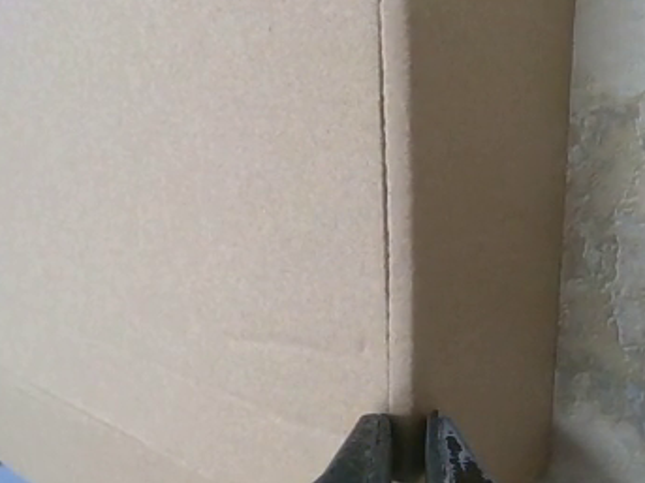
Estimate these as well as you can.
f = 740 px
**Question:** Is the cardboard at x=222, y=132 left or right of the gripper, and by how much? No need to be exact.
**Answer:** 4 centimetres left

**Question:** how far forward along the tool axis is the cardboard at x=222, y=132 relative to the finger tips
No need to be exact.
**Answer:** 5 centimetres

